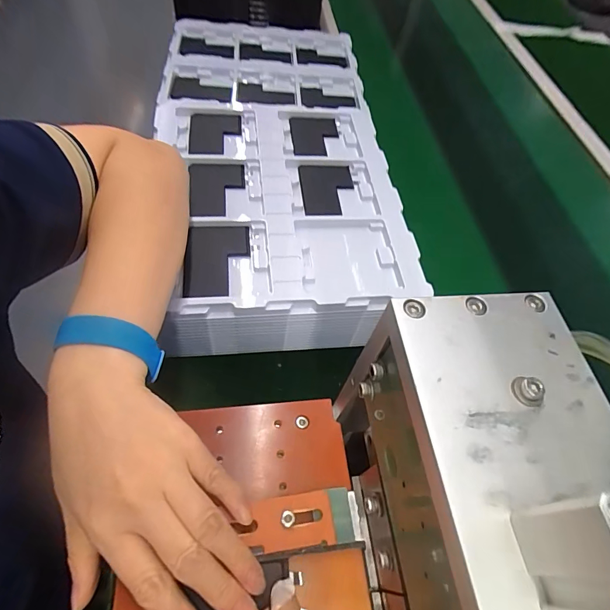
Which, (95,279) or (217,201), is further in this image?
(217,201)

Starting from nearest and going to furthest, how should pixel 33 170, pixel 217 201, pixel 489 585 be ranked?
pixel 489 585, pixel 33 170, pixel 217 201

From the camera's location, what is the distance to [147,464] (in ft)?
0.681

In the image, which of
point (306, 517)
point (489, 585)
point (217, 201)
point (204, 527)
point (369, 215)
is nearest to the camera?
point (489, 585)

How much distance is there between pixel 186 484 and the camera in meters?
0.210

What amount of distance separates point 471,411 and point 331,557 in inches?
5.66

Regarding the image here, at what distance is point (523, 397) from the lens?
0.509 ft

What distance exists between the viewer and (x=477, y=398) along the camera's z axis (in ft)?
0.504

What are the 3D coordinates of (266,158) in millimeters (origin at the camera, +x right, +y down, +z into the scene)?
(-47, -179, 477)

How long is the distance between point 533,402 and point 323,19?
120.6cm

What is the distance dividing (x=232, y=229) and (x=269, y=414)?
21.3cm

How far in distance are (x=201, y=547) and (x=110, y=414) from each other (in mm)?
86

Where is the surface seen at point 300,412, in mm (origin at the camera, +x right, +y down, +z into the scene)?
(-3, 76, 279)

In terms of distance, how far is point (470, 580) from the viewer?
12.1 centimetres

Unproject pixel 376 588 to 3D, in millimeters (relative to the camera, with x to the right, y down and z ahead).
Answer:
(41, 164, 227)

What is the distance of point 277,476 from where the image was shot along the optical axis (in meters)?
0.256

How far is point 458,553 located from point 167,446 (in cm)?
15.4

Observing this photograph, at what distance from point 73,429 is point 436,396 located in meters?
0.190

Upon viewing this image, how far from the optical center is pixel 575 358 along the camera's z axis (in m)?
0.167

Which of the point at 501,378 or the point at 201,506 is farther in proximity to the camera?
the point at 201,506

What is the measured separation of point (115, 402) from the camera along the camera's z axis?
22.3 centimetres

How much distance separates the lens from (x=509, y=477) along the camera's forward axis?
13.8cm

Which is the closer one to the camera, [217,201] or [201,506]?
[201,506]
